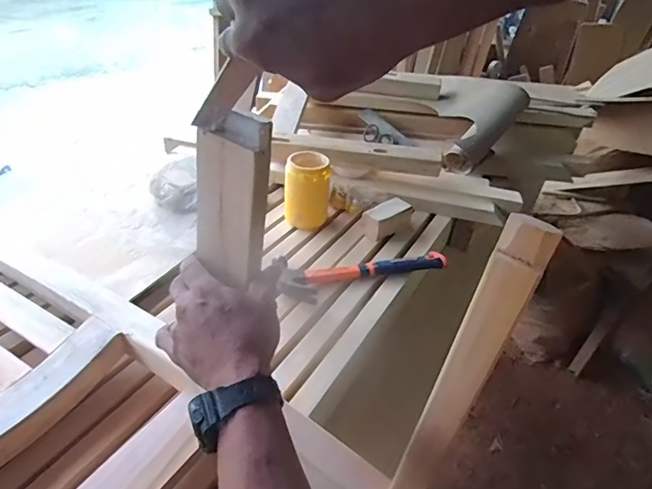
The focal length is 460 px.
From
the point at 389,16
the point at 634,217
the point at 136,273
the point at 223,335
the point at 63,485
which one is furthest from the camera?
the point at 634,217

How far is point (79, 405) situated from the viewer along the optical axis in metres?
0.60

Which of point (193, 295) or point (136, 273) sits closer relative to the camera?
point (193, 295)

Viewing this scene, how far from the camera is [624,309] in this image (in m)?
1.66

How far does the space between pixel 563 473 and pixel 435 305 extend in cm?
85.6

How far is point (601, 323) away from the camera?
171.9 cm

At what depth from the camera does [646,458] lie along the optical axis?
5.009 feet

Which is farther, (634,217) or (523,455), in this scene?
(634,217)

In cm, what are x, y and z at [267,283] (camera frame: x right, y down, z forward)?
(-5.8, 3.9, 45.7)

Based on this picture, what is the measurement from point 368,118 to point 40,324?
0.97 metres

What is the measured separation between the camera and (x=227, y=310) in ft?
1.29

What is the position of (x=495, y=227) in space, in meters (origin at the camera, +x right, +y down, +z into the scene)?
(0.399, -0.039, 1.073)

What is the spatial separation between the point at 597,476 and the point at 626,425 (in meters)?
0.25

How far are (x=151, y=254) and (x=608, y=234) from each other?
5.192 feet

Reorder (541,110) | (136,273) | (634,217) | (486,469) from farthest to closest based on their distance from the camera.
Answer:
(634,217), (486,469), (541,110), (136,273)

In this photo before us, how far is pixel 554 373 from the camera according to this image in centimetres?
179.0

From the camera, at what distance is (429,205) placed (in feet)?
3.47

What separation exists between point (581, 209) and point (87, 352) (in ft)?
5.82

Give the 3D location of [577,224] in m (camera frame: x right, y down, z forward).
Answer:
(0.934, -0.075, 1.696)

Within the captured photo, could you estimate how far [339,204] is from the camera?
3.440 ft

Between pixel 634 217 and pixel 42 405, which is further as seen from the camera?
pixel 634 217

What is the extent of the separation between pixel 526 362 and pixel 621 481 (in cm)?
50.2

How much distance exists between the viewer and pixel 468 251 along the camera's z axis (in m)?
1.11
